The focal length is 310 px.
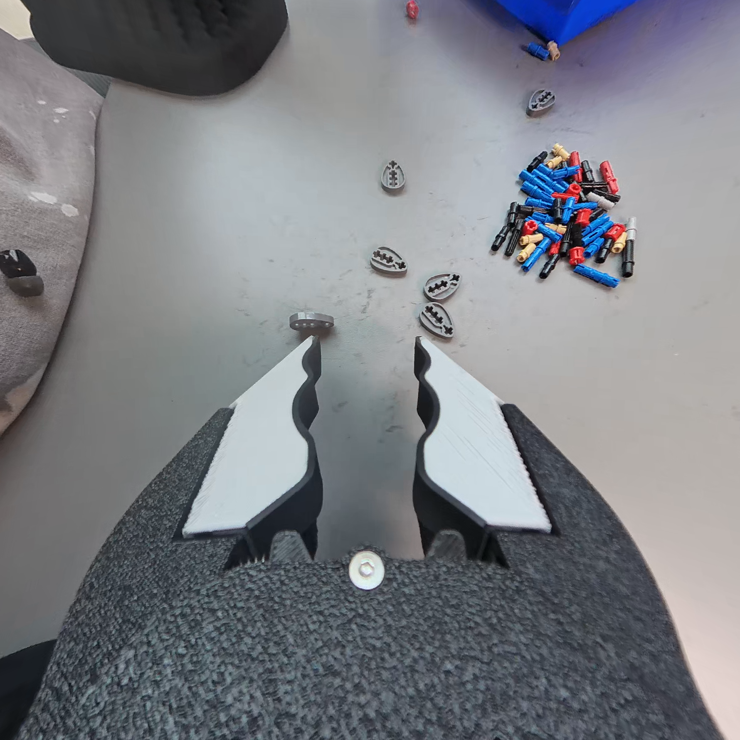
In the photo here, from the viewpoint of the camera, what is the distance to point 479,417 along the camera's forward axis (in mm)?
89

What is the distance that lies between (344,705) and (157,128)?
0.309 m

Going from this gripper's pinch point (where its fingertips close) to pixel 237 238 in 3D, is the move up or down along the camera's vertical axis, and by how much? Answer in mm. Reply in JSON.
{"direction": "up", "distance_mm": 66}

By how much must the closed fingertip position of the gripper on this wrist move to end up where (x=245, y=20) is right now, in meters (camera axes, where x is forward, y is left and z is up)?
(0.064, 0.087, 0.229)

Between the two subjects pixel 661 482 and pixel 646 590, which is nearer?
pixel 646 590

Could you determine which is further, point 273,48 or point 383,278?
point 273,48

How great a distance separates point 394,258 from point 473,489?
148 millimetres

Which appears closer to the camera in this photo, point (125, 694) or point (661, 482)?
point (125, 694)

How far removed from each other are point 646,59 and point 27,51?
42.5 cm

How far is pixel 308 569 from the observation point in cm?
5.2

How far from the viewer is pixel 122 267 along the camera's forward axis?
0.186m

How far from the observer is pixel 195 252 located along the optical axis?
0.188m

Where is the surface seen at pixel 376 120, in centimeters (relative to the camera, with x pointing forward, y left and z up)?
(21.5, -0.4, 17.3)

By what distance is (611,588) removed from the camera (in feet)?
0.174

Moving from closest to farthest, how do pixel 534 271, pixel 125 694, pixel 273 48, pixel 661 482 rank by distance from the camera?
1. pixel 125 694
2. pixel 661 482
3. pixel 534 271
4. pixel 273 48

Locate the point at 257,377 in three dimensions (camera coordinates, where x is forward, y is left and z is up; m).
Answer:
(0.167, 0.060, -0.004)

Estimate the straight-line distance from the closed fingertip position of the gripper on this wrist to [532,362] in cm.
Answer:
8.9

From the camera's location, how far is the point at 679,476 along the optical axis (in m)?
0.151

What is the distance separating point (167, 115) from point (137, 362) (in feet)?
0.598

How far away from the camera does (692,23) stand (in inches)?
9.34

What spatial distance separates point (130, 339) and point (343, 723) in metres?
0.197

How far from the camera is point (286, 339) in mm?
173

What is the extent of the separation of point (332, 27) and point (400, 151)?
0.133 meters

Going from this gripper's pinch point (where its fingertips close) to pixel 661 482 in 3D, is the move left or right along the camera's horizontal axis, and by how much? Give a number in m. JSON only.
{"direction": "right", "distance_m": 0.141}

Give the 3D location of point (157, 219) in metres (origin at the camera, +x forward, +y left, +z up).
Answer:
(0.195, 0.134, 0.095)

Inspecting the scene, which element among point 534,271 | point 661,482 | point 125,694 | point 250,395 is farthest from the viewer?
point 534,271

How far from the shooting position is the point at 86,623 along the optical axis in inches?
1.91
